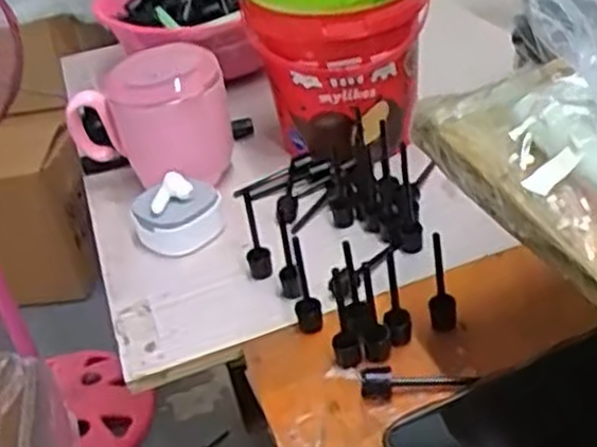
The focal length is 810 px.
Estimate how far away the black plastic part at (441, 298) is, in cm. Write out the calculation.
Edge pixels: (439, 233), (439, 333)
Physical size ≈ 5.4 cm
Size in the image = 333 - 233 = 100 px
Depth = focal length * physical size / size in the image = 810 * 5.4 / 100 = 43.7 cm
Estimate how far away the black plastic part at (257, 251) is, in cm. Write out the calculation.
Edge pixels: (247, 190), (260, 280)
Physical size ≈ 6.1 cm
Size in the image = sqrt((260 - 247)^2 + (280 - 190)^2) = 91 px
Depth = focal length * physical size / size in the image = 810 * 6.1 / 91 = 54.3 cm
